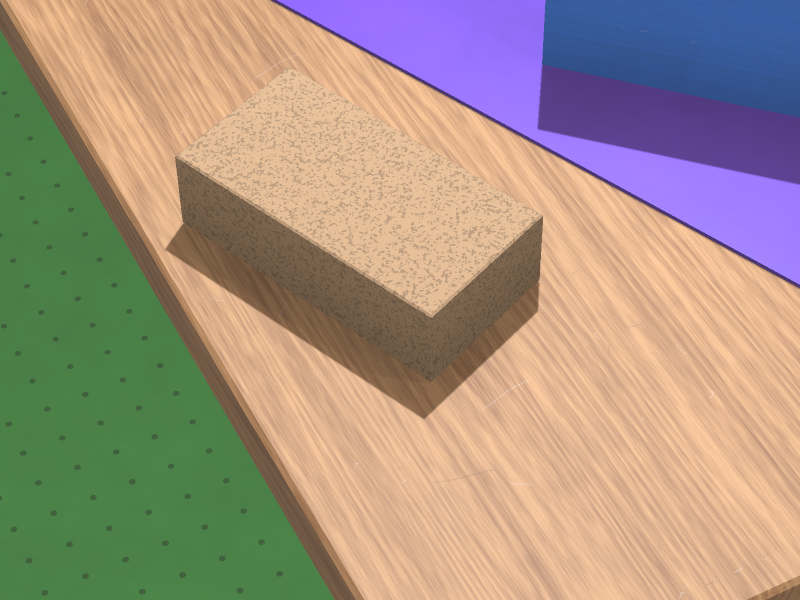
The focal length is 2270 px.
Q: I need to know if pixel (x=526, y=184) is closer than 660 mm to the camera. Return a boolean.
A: false
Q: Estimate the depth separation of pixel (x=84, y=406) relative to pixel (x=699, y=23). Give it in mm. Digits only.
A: 902
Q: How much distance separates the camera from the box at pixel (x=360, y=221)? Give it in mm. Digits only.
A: 826
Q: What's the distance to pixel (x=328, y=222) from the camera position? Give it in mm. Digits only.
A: 825
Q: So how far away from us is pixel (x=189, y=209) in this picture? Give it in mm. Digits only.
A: 866
